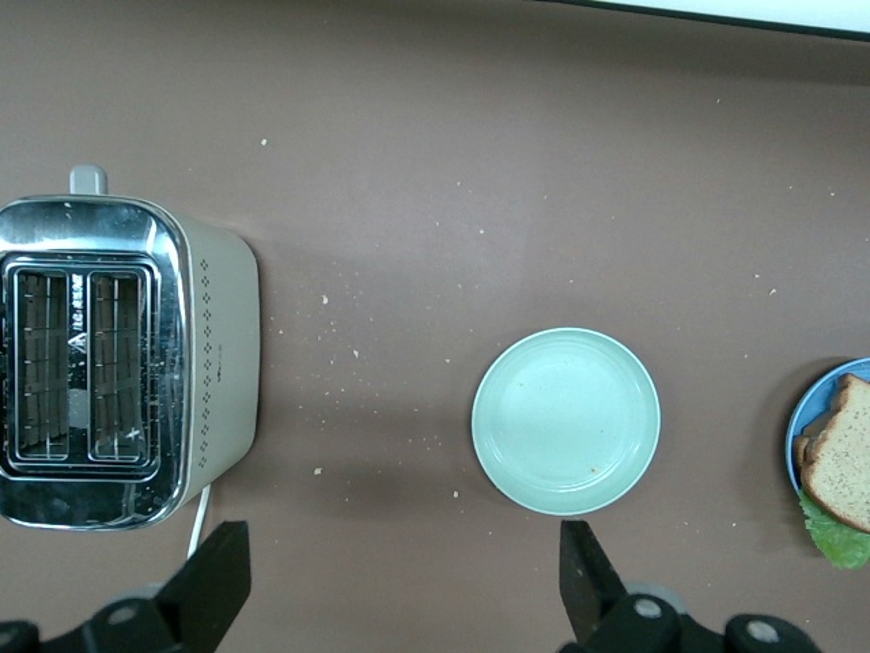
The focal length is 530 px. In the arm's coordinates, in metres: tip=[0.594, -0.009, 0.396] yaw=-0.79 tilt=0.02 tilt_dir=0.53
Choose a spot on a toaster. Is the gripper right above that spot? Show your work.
Toaster: pixel (123, 361)
Spot straight below the gripper: (429, 363)
Gap right in the picture ≈ -0.235 m
Gap up in the picture ≈ 0.027 m
Picture right, in the arm's axes = (cos(yaw), sin(yaw)) = (cos(-0.79), sin(-0.79)) = (0.704, -0.710)
Picture up, in the arm's axes = (-sin(yaw), cos(yaw)) = (0.710, 0.704)
Move = gap right × picture right + gap up × picture up = -0.235 × (0.704, -0.710) + 0.027 × (0.710, 0.704) = (-0.146, 0.186) m
Target = tip + move = (0.594, -0.009) + (-0.146, 0.186) = (0.448, 0.177) m
Length of the move = √((-0.146)² + 0.186²) = 0.236 m
Lined up (within 0.02 m)? 0.236 ≥ 0.02, so no
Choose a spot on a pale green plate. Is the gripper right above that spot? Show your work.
Pale green plate: pixel (564, 419)
Spot straight below the gripper: (429, 363)
Gap right in the picture ≈ 0.145 m
Gap up in the picture ≈ -0.063 m
Picture right, in the arm's axes = (cos(yaw), sin(yaw)) = (cos(-0.79), sin(-0.79)) = (0.704, -0.710)
Picture up, in the arm's axes = (-sin(yaw), cos(yaw)) = (0.710, 0.704)
Move = gap right × picture right + gap up × picture up = 0.145 × (0.704, -0.710) + (-0.063) × (0.710, 0.704) = (0.057, -0.147) m
Target = tip + move = (0.594, -0.009) + (0.057, -0.147) = (0.651, -0.156) m
Length of the move = √(0.057² + (-0.147)²) = 0.158 m
Lined up (within 0.02 m)? 0.158 ≥ 0.02, so no
